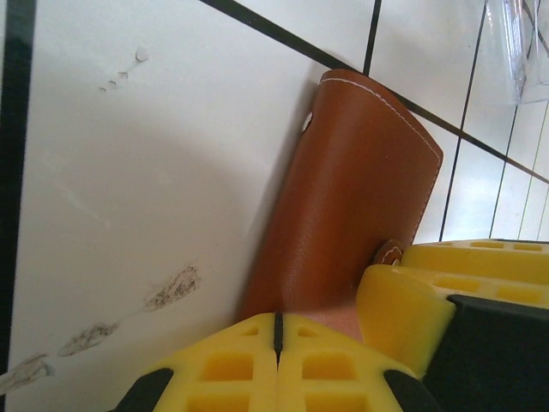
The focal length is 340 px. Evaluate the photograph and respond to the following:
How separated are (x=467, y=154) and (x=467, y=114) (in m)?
0.03

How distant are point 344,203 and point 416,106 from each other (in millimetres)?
82

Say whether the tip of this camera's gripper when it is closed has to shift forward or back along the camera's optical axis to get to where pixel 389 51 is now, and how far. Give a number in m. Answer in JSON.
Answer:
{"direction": "forward", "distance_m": 0.036}

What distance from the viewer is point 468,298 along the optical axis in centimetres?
7.2

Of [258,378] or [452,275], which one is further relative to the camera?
[452,275]

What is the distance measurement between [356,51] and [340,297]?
8.3cm

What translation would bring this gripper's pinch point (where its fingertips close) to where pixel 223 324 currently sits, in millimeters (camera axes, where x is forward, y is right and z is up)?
(4, -16, 1)

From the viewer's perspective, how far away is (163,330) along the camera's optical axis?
84 millimetres

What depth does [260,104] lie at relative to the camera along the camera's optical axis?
3.65 inches

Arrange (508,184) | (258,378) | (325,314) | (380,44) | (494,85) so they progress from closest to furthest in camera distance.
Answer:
1. (258,378)
2. (325,314)
3. (380,44)
4. (494,85)
5. (508,184)

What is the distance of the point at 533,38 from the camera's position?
24.9 cm

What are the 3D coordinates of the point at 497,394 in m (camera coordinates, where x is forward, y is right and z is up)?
(0.064, 0.043, -0.036)

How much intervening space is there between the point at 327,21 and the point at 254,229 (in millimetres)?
68

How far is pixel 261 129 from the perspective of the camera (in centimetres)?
9.4

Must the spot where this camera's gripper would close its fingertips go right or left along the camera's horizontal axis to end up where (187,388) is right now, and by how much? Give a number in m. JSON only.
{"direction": "left", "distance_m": 0.016}

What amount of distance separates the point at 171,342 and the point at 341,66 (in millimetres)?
99

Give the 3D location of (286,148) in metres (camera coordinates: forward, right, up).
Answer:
(0.102, 0.004, 0.018)

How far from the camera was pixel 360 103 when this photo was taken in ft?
0.31

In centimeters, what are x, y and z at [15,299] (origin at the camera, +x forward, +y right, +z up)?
(6.2, -4.8, -1.7)

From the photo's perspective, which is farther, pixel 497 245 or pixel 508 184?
pixel 508 184

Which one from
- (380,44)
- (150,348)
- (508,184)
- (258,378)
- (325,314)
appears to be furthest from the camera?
(508,184)

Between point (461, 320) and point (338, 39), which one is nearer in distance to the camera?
point (461, 320)

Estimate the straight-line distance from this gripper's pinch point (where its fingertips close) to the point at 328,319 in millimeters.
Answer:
19

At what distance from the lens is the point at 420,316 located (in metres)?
0.08

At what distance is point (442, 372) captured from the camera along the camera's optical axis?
2.79 inches

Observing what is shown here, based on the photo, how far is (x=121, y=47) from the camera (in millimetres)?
67

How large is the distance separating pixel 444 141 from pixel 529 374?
14.1 centimetres
